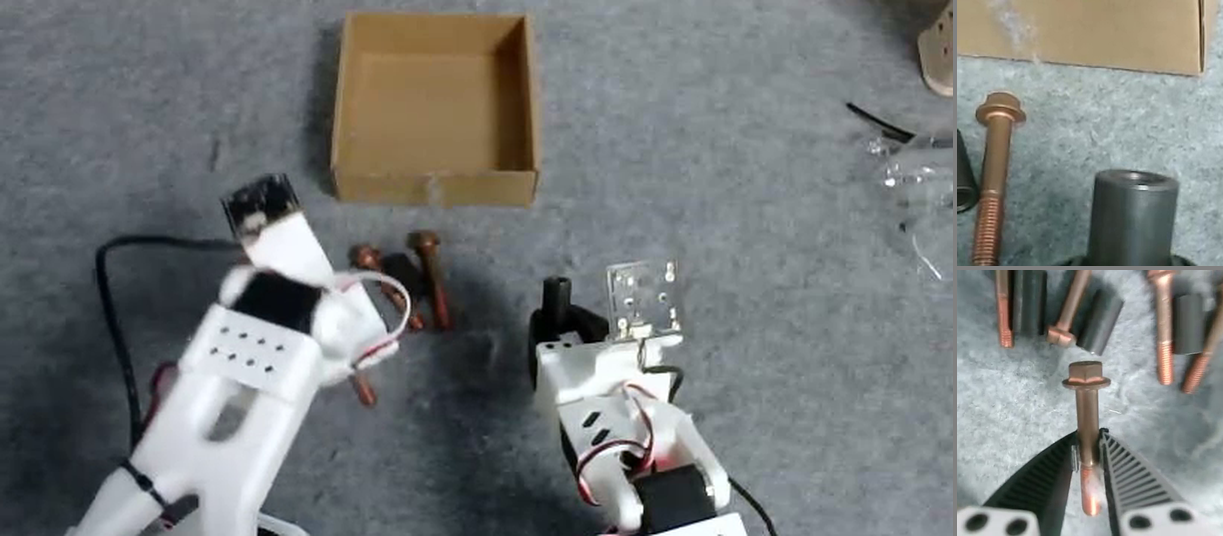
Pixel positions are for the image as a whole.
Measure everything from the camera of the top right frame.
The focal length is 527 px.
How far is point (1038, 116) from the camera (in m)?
0.235
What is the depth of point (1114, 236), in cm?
12.0
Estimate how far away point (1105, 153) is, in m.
0.221
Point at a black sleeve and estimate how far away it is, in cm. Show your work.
Location: (1129, 235)
Edges: (1087, 253), (1167, 262)
Size in the image = sqrt((1167 - 1087)**2 + (262 - 253)**2) = 81 px
Actual size ~ 1.9 cm
Distance = focal length * actual size / size in the image = 527 * 1.9 / 81 = 12.4 cm
